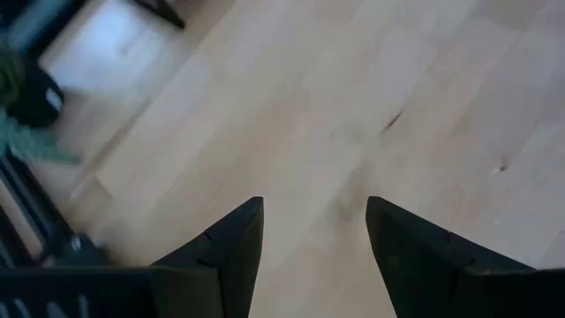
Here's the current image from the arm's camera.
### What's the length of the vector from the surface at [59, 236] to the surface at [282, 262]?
Approximately 0.244 m.

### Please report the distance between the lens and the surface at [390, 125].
Close to 0.248 m.

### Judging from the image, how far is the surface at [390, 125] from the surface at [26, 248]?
Just about 0.418 m.

